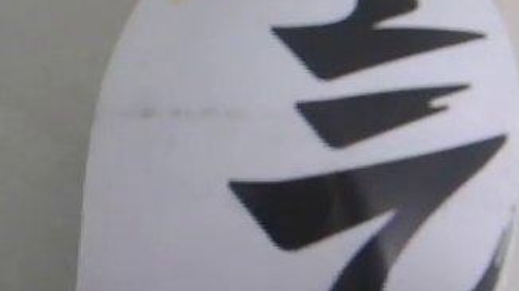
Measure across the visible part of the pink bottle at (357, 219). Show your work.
True size ≈ 5.6 cm
Opposite edges: (85, 207), (513, 226)
Size in the image = √((513 - 85)² + (226 - 207)²) = 428 px
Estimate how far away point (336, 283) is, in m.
0.09
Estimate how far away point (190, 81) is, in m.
0.10
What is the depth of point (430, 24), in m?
0.10
